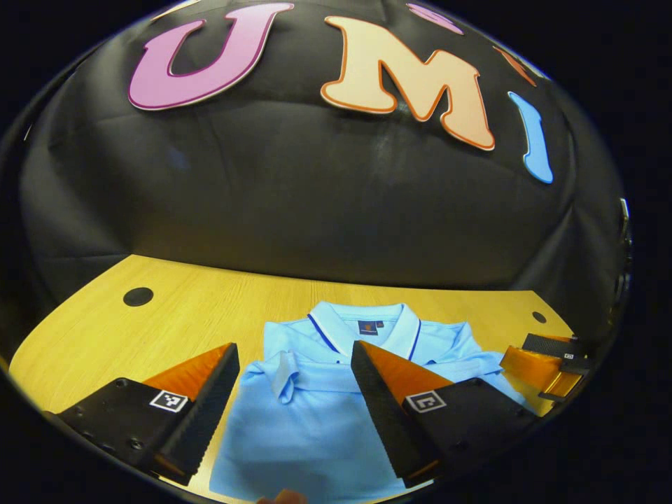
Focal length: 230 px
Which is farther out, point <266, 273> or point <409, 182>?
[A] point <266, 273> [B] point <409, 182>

A

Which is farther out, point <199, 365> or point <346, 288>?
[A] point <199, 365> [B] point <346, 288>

B

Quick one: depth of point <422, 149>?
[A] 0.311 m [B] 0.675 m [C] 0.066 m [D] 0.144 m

A

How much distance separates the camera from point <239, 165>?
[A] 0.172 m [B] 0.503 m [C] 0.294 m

C

